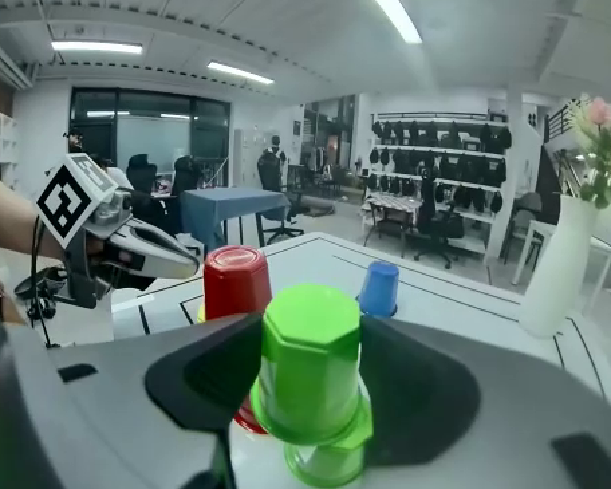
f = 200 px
What depth would a depth sensor at the camera report for the inverted green cup seen at (311, 362)?
a. 0.03 meters
b. 0.05 meters
c. 0.14 meters
d. 0.08 meters
d. 0.08 meters
Estimate depth: point (335, 103).
a. 19.73 meters
b. 42.33 meters
c. 4.28 meters
d. 9.19 meters
c. 4.28 meters
Let me know the depth of point (458, 286).
a. 0.39 meters
b. 0.74 meters
a. 0.39 meters
Tell me how far into the scene point (233, 144) sits, measured from the camera.
a. 10.48 meters
b. 3.00 meters
c. 4.55 meters
d. 6.91 meters
c. 4.55 meters
How far away does point (220, 174) sit from the point where this was shot?
a. 17.03 meters
b. 2.51 meters
c. 4.75 meters
d. 8.99 meters
c. 4.75 meters
What depth would a depth sensor at the camera report for point (483, 190)?
a. 4.03 meters
b. 2.08 meters
c. 7.84 meters
d. 1.07 meters
b. 2.08 meters
